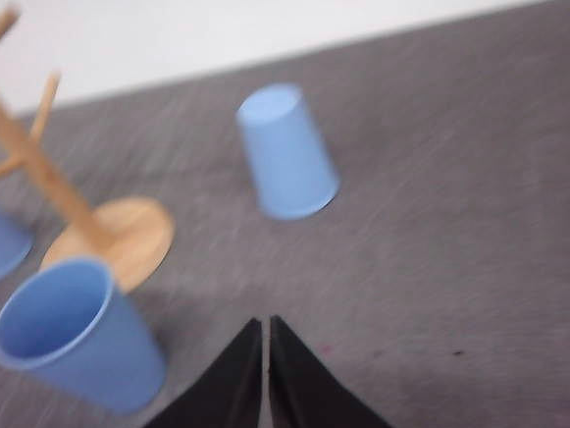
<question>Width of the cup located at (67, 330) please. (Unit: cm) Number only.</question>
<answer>7.7</answer>
